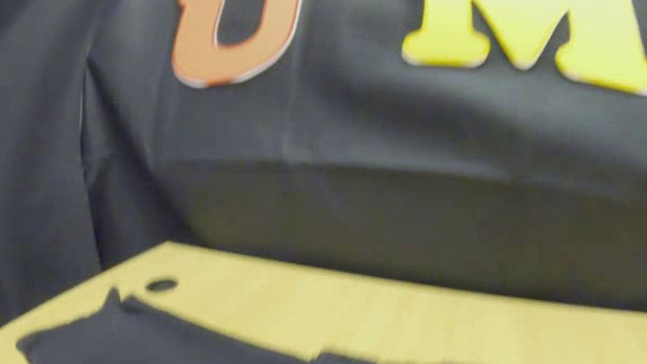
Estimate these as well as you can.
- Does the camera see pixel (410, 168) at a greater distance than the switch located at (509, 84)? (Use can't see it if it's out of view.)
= can't see it
